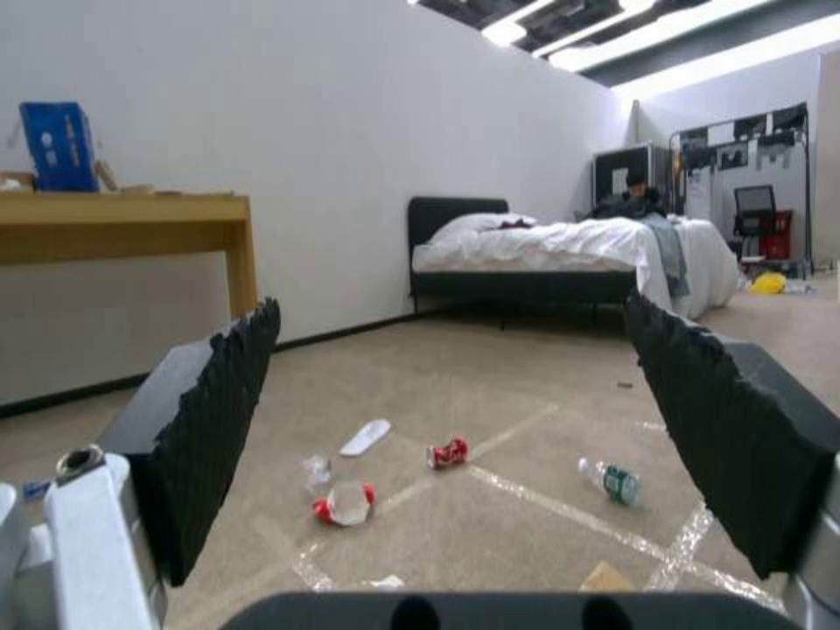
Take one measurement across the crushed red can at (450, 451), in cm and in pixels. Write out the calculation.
Actual size: about 13.0 cm
Opposite edges: (427, 458), (467, 447)
Size in the image = sqrt((467 - 427)^2 + (458 - 447)^2) = 41 px
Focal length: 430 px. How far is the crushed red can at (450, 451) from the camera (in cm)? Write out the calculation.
Depth = focal length * actual size / size in the image = 430 * 13.0 / 41 = 136.3 cm
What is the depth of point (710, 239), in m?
3.109
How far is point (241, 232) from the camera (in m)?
2.391
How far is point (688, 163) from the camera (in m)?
5.179
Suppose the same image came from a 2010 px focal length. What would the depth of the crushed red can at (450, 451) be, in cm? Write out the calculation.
Depth = focal length * actual size / size in the image = 2010 * 13.0 / 41 = 637.3 cm
